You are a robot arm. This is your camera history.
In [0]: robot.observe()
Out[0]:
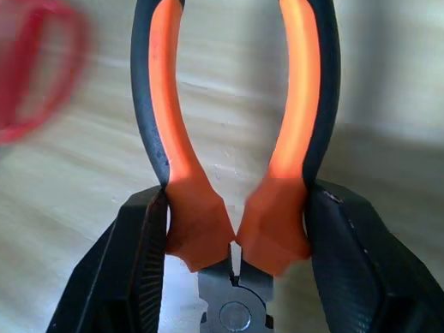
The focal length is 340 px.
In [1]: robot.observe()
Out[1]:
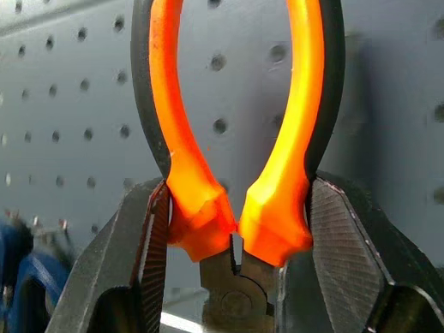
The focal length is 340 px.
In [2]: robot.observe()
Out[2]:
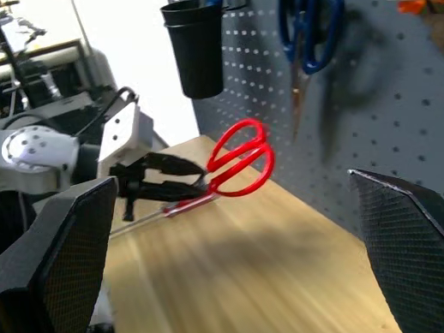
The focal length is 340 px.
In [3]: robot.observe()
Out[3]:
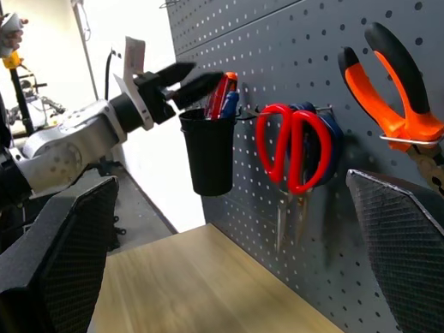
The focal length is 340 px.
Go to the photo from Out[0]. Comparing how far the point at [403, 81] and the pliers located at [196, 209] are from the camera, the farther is the point at [403, 81].
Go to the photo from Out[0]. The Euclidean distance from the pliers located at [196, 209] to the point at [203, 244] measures 10 millimetres.
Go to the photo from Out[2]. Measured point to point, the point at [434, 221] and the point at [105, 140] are 306 millimetres apart.
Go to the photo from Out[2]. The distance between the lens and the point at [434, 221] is 70 millimetres.
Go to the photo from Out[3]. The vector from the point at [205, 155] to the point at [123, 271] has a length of 352 millimetres.
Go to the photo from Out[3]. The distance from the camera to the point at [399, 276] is 81 millimetres.
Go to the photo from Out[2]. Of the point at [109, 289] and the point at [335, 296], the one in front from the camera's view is the point at [335, 296].
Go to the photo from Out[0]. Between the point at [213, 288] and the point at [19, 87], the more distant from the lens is the point at [19, 87].
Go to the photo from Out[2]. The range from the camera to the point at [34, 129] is 340 millimetres.
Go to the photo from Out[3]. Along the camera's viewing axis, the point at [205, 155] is 473 millimetres out.
